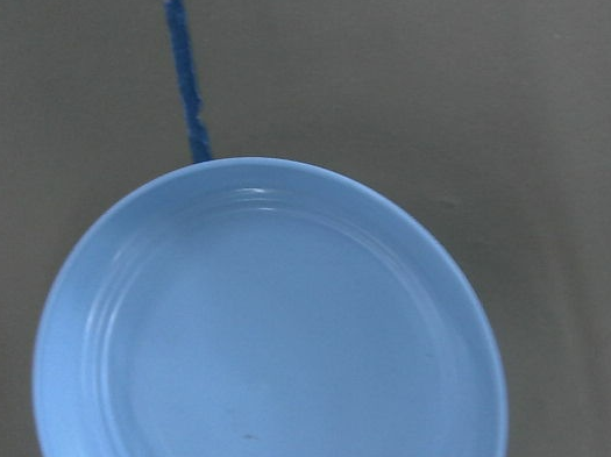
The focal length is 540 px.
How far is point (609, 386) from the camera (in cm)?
22.1
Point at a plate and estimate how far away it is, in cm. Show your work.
Location: (260, 334)
Endpoints: (37, 336), (491, 336)
Size in pixels = 491 - 37 = 454 px
Real size ≈ 19.1 cm
Distance = focal length · real size / size in pixels = 540 · 19.1 / 454 = 22.7 cm
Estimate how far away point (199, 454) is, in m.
0.25
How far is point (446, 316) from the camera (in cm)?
22.0
